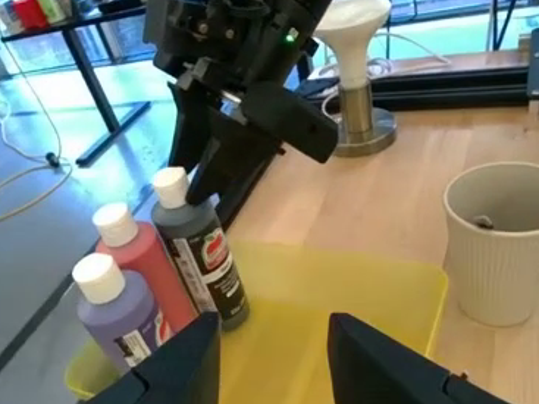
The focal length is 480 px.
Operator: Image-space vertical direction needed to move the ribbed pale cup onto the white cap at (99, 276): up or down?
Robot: down
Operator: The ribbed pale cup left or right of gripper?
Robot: right
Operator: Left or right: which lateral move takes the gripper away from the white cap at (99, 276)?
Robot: right
